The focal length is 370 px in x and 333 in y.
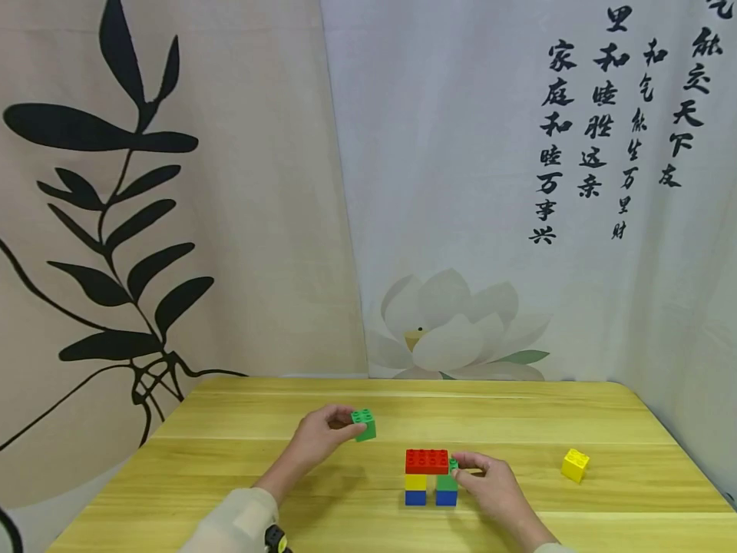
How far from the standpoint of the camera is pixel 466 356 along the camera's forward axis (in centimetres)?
81.0

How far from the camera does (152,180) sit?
26.62 inches

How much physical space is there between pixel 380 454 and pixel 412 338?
0.259m

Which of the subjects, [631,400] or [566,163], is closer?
[566,163]

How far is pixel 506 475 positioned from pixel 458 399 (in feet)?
0.978

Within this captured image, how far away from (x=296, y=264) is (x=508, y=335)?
1.567ft

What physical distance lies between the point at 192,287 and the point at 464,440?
2.047 feet

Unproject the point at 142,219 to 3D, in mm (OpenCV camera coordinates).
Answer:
(-384, -109, 698)

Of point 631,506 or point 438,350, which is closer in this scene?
point 631,506

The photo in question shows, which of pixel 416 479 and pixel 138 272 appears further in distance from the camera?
pixel 138 272

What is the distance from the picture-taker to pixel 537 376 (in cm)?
81.9

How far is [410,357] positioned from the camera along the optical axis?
82.8 cm

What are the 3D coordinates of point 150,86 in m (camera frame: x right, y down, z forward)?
(-0.331, -0.327, 0.622)

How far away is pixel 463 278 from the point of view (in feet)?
2.379

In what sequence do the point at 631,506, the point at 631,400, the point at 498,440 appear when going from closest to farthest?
the point at 631,506 → the point at 498,440 → the point at 631,400

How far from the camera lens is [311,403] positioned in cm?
79.4

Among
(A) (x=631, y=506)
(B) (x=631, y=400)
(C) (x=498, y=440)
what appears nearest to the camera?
(A) (x=631, y=506)

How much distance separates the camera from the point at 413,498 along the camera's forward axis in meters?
0.550

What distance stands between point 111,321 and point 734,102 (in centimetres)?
102.9

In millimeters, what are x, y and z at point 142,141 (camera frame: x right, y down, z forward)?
(-357, -241, 647)

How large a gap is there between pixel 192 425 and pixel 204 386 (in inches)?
5.04

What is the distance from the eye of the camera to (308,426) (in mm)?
526

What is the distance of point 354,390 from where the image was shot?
0.827m
